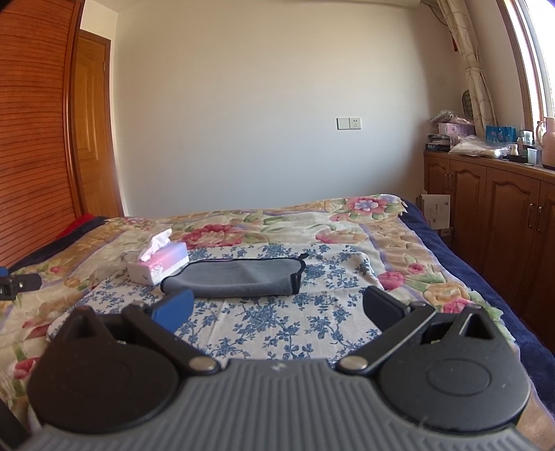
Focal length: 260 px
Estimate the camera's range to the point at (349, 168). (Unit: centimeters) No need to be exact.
About 172 centimeters
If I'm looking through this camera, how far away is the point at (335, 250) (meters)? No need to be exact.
About 0.65 meters
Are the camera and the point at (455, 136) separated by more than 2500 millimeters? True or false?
False
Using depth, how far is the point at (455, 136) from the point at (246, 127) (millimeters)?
About 1403 millimeters
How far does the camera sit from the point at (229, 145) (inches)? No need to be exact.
About 69 inches
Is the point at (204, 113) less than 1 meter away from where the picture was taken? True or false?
False
